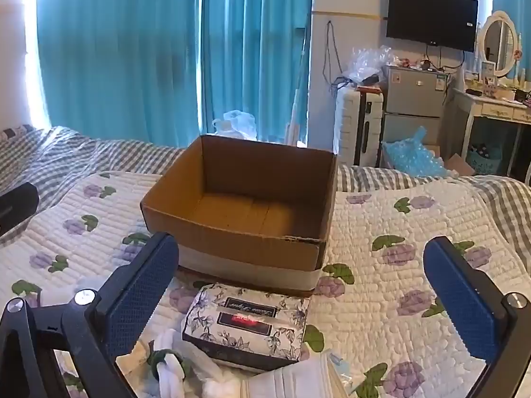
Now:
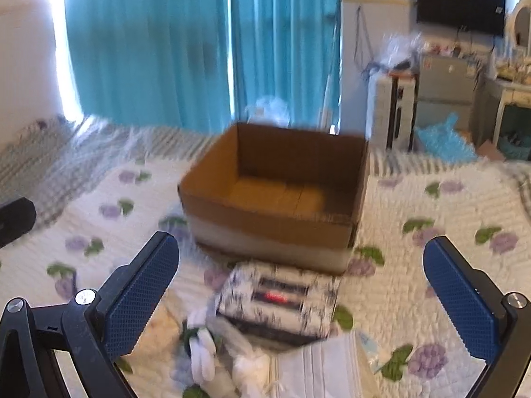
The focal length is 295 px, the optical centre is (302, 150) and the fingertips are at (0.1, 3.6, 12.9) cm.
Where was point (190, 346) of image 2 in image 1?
[158, 370]
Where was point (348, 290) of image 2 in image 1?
[317, 310]
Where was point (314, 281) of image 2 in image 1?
[282, 302]
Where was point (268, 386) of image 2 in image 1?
out of view
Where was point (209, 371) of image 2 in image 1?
[178, 396]
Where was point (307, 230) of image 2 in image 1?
[274, 248]
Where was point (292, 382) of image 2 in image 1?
out of view
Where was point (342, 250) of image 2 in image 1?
[310, 270]
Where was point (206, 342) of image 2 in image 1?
[174, 367]
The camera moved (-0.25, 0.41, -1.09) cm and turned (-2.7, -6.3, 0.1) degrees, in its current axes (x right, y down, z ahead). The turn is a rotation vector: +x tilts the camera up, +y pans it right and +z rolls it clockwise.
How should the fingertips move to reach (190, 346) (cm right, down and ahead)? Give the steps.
In image 1: (158, 370)
Lens distortion: too large to triangulate
Estimated depth: about 21.0 cm
Right of the camera: about -10.2 cm
Down from the camera: about 17.8 cm
Offset = (right, down, depth) - fingertips = (-10.2, 17.8, 21.0) - (0.1, 3.6, 12.9) = (-10.3, 14.2, 8.1) cm
Would closing now pinch that exact spot? no
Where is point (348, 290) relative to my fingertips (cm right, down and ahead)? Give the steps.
In image 1: (317, 310)
Lens distortion: too large to triangulate
Estimated depth: about 33.6 cm
Right of the camera: about 5.7 cm
Down from the camera: about 17.5 cm
Offset = (right, down, depth) - fingertips = (5.7, 17.5, 33.6) - (0.1, 3.6, 12.9) = (5.6, 13.9, 20.7) cm
Would closing now pinch that exact spot? no
